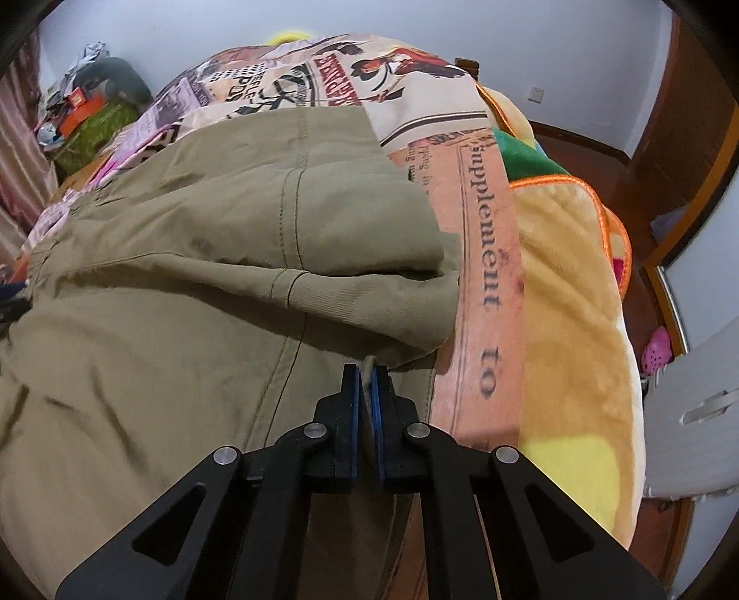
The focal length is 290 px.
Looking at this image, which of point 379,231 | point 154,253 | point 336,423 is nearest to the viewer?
point 336,423

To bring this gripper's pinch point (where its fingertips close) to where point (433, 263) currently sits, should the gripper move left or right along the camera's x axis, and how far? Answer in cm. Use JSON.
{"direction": "right", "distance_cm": 3.1}

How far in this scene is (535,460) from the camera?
10.1cm

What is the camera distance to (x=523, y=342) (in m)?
0.125

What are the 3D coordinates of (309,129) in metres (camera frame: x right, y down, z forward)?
(-0.045, -0.153, 0.210)

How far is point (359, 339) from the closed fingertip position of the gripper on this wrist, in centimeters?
2.1

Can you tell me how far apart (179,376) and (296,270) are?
8.6 centimetres

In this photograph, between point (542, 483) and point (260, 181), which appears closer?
point (542, 483)

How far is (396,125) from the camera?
8.86 inches

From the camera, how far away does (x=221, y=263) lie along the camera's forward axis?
5.61 inches

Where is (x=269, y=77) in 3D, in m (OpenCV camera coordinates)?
(-0.162, -0.408, 0.366)

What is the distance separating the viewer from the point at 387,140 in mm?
225

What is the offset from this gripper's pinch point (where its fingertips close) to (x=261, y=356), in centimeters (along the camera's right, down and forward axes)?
(-5.0, -1.2, 0.5)

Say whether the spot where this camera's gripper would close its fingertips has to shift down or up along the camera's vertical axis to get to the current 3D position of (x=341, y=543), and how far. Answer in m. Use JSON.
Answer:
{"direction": "down", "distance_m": 0.067}

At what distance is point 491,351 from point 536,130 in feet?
5.787

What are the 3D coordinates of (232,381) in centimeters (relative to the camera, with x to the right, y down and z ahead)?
(-6.4, 3.7, 12.7)

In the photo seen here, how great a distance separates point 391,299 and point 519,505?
0.088 metres

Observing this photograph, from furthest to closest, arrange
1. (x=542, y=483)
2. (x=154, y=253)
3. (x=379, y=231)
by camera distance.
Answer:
(x=154, y=253) → (x=379, y=231) → (x=542, y=483)

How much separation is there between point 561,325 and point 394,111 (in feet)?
0.800

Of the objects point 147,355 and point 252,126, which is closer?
point 147,355

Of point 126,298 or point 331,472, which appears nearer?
point 331,472

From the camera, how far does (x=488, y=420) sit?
0.110 m

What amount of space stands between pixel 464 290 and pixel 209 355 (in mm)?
139

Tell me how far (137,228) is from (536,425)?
27.5 centimetres

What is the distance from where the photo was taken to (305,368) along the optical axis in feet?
0.427

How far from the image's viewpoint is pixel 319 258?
0.127m

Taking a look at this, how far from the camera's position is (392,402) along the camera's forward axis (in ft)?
0.306
